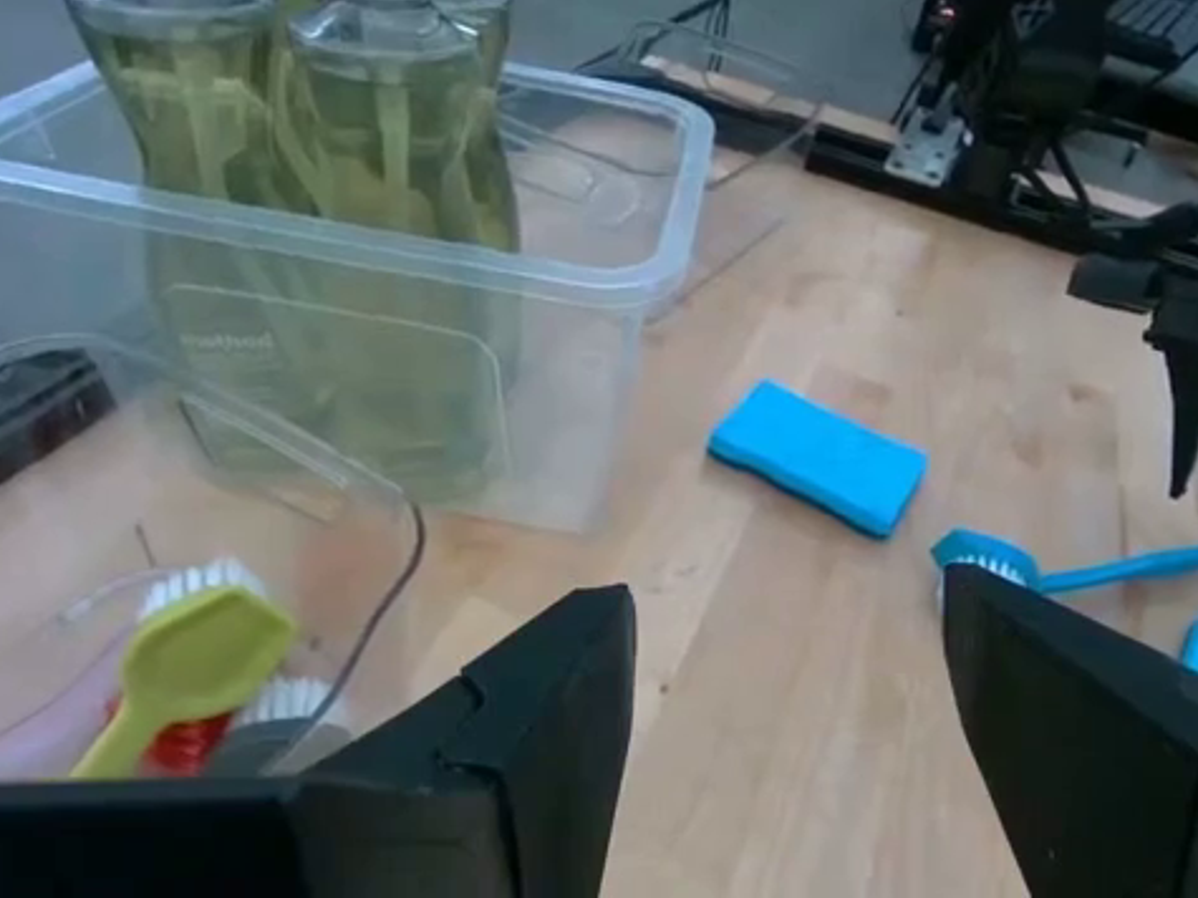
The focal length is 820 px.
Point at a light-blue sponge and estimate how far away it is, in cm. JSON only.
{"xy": [785, 440], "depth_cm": 43.3}
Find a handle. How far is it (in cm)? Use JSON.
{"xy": [1171, 561], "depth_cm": 41.3}
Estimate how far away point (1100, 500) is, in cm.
46.0
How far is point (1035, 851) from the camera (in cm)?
8.3
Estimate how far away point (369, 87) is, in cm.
25.9
